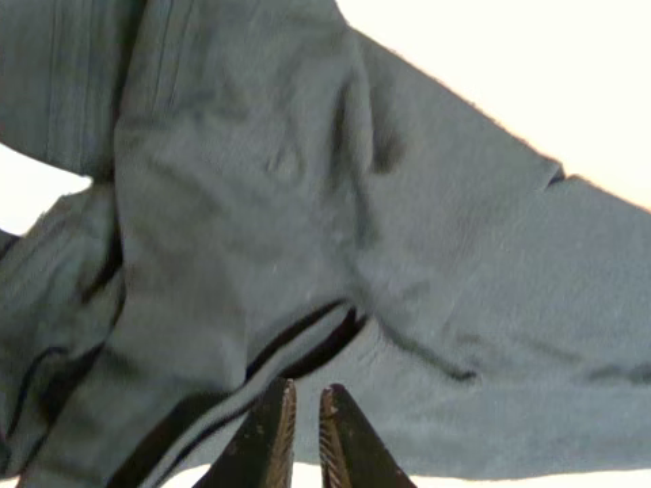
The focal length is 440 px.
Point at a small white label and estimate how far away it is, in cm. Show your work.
Location: (21, 187)
Edges: (14, 233), (42, 163)
Size in the image = sqrt((42 - 14)^2 + (233 - 163)^2) = 75 px
Actual size: about 2.8 cm
Depth = focal length * actual size / size in the image = 440 * 2.8 / 75 = 16.4 cm
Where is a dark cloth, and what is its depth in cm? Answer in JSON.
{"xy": [328, 237], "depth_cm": 20.5}
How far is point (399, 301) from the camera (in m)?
0.226
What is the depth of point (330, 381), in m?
0.224
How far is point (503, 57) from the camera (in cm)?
21.3
